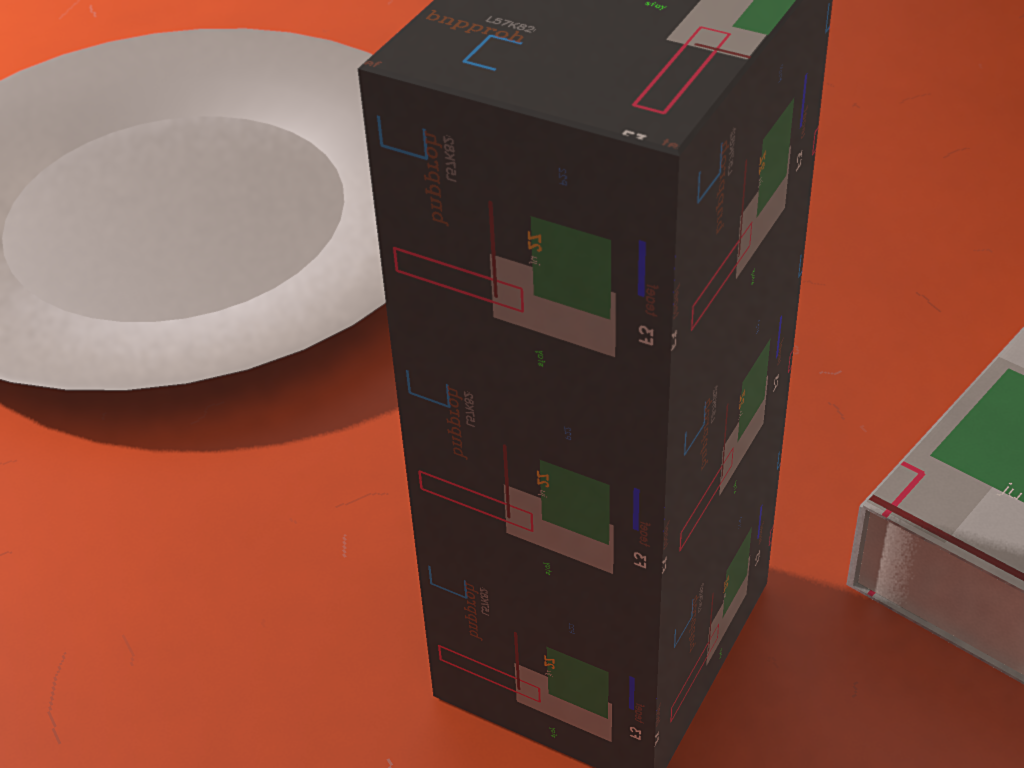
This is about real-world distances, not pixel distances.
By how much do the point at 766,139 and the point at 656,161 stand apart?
1.94 inches

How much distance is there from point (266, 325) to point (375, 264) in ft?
0.15

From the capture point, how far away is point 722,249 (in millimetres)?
312

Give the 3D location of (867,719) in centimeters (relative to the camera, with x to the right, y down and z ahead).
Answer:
(9.5, 9.0, 42.2)

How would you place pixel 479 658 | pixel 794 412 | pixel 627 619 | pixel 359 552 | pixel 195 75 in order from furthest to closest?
1. pixel 195 75
2. pixel 794 412
3. pixel 359 552
4. pixel 479 658
5. pixel 627 619

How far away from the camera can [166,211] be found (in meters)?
0.59

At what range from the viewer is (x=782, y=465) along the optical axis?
1.611ft

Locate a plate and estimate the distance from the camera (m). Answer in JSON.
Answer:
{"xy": [182, 208], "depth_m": 0.595}

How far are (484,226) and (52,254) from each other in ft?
1.04

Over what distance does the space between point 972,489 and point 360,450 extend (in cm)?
18.8

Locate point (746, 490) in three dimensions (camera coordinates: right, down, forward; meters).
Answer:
(0.059, 0.027, 0.396)

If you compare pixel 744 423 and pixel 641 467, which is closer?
pixel 641 467

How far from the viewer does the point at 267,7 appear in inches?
27.97

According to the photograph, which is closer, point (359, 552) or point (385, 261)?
point (385, 261)

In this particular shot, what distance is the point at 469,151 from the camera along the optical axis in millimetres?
295

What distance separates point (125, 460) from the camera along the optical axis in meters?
0.50

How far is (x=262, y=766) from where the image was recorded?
1.371 ft

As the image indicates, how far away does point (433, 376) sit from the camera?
34.3 centimetres
